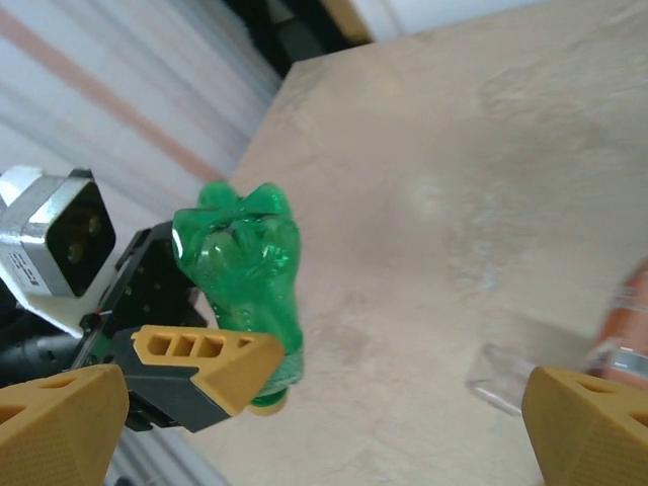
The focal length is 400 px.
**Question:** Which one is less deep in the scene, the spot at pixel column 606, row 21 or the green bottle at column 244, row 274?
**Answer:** The green bottle at column 244, row 274.

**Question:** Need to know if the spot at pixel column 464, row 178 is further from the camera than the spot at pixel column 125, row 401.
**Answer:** Yes.

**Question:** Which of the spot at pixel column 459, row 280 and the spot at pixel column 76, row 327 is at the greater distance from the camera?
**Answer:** The spot at pixel column 459, row 280.

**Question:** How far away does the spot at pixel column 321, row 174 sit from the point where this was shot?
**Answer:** About 62.1 cm.

